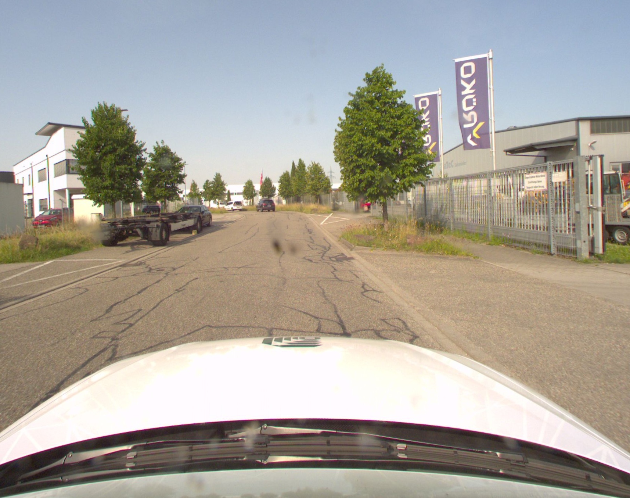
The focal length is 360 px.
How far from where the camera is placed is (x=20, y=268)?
921cm

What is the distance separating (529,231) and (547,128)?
3560 centimetres

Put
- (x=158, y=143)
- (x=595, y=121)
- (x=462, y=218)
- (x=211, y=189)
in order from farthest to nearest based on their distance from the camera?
(x=211, y=189), (x=595, y=121), (x=158, y=143), (x=462, y=218)

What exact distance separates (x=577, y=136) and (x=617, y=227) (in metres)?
30.2

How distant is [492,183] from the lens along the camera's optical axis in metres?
11.2

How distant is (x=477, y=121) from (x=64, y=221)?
25496 millimetres

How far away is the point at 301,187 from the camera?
4392 cm

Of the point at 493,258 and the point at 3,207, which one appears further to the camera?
the point at 3,207

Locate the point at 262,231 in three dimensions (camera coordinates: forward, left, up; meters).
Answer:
(18.32, 2.77, 0.89)

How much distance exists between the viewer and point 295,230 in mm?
19109

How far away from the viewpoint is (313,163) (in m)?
37.3

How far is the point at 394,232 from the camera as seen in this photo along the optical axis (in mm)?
11880

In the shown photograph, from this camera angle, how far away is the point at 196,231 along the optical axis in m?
18.4

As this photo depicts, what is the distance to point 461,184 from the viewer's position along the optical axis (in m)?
13.2

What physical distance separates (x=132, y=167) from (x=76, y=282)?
961 centimetres

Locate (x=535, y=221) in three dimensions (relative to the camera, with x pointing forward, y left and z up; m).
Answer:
(9.41, -5.49, 0.73)

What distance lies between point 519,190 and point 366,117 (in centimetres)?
462

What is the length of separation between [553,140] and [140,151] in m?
35.3

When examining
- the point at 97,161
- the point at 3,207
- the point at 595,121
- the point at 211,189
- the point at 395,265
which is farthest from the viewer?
the point at 211,189

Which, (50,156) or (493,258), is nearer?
(493,258)

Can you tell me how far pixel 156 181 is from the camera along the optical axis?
71.2 feet

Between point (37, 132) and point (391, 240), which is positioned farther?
point (37, 132)

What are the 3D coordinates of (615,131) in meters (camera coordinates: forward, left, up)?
(34.04, -27.50, 10.84)
